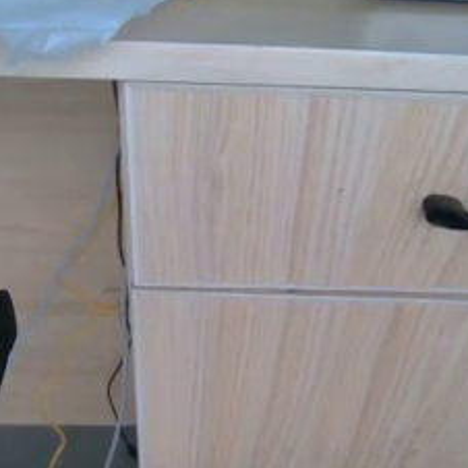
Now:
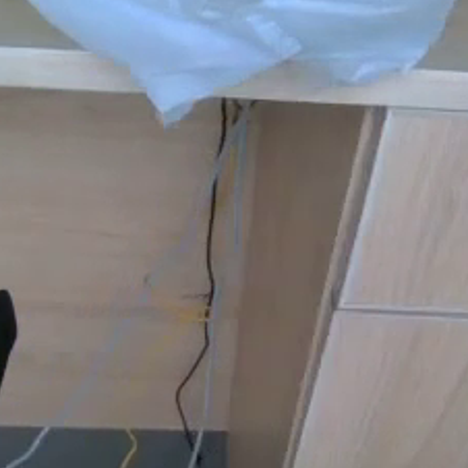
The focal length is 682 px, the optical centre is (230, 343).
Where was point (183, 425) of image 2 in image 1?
[115, 420]
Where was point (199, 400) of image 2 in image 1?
[128, 394]
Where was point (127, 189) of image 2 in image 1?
[32, 184]
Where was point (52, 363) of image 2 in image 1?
out of view
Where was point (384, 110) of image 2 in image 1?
[121, 84]
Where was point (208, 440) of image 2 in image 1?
hidden
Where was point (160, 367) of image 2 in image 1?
[88, 363]
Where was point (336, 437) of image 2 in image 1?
[172, 418]
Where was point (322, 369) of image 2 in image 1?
[136, 348]
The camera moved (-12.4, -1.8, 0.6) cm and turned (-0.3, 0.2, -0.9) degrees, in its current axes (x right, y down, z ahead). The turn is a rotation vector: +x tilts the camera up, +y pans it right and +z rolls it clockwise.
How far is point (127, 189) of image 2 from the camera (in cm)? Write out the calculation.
Match in image 1: (32, 184)
Lens distortion: small
Corrected for the turn = (32, 184) rotated by (0.3, -0.2, 0.9) degrees = (32, 177)
Shift in x = 32 - 127 = -95 px
Pixels from centre = 32 - 230 = -198 px
Depth = (focal length * move right - pixels from centre * move ahead) / shift = (682 * (-12.4) - (-198) * 0.6) / (-95) = (-8456.8 - (-118.8)) / (-95) = -8338 / (-95) = 87.8 cm
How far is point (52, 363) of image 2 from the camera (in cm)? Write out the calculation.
Match in image 1: out of view, so can't triangulate
Estimated depth ~ 111.9 cm
